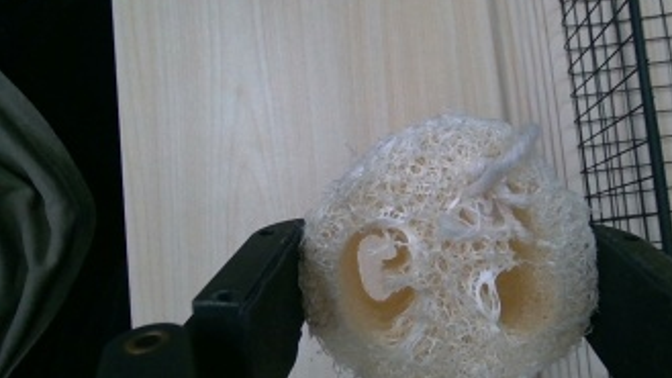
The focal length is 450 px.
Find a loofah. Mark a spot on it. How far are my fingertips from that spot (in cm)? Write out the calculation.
Where the fingertips would meet: pixel (432, 242), depth ≈ 11.2 cm
Loofah: pixel (448, 270), depth ≈ 7.5 cm
Ahead = object depth - fingertip depth = 7.5 - 11.2 = -3.7 cm
Right of the fingertips ≈ 0.0 cm
Down from the fingertips ≈ 0.3 cm
Total distance = √(ahead² + right² + down²) = √((-3.7)² + 0.0² + 0.3²) = 3.7 cm
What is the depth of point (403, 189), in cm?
7.2
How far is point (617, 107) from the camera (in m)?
0.230
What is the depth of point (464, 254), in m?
0.074
